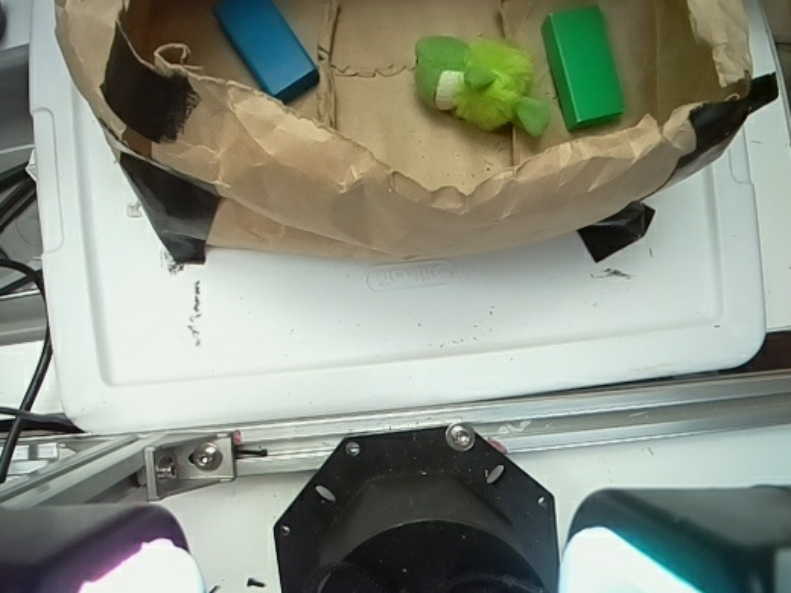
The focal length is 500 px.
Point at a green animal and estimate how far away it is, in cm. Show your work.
Pixel: (478, 81)
Opposite edges: (415, 75), (530, 90)
Apparent size = √((530 - 415)² + (90 - 75)²) = 116 px
True size ≈ 6.3 cm
Depth = focal length · true size / apparent size = 500 · 6.3 / 116 = 27.2 cm
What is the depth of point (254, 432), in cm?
30.9
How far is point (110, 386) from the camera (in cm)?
30.7
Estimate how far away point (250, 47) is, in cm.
27.9
